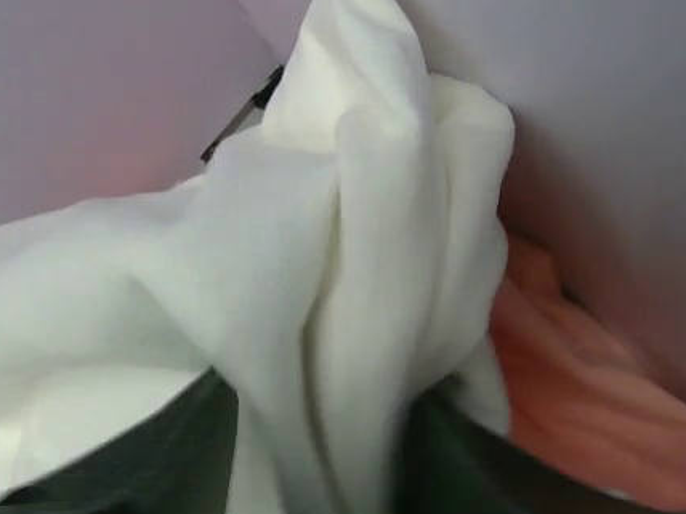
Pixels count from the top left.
How far are the gripper fingertips from the cream-white t-shirt at [335, 247]? Use cm. No need to be exact. -> 4 centimetres.
